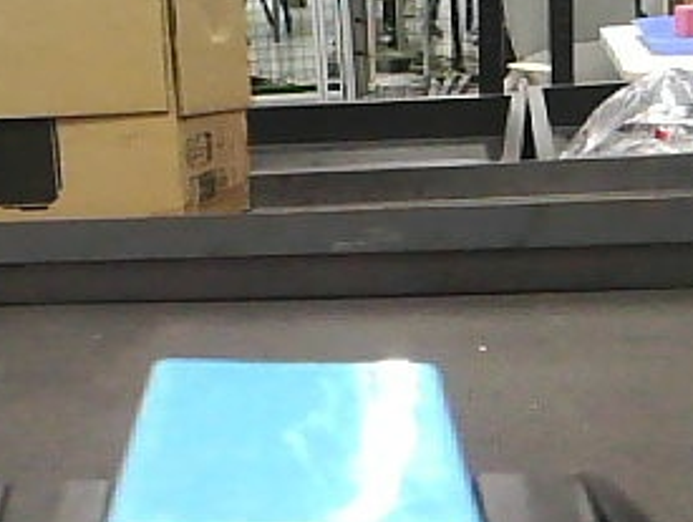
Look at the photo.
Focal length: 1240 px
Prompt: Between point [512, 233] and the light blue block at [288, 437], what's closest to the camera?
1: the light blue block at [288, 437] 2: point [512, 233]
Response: 1

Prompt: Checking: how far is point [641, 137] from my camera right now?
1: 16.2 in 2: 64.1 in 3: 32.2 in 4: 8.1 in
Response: 2

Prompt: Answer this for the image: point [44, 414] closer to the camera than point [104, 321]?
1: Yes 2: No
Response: 1

